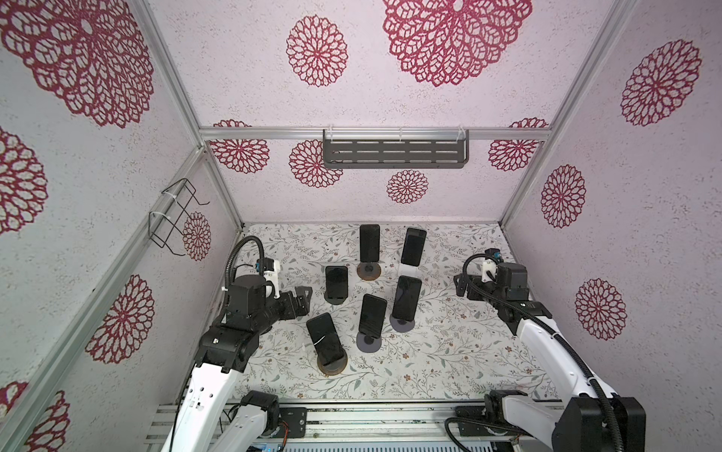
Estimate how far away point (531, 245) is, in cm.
110.8
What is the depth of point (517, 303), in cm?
60.3
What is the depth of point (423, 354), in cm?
88.0
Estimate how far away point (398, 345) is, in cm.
89.3
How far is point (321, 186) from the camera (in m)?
1.141
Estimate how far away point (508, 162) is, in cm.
106.3
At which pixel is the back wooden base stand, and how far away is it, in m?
(367, 271), 1.074 m
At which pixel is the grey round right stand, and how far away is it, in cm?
(400, 325), 93.7 cm
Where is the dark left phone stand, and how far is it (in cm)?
(334, 297), 96.2 cm
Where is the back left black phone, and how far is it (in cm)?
(369, 239), 99.4 cm
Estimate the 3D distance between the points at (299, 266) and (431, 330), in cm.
54.0
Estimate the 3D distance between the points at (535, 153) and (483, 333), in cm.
67.6
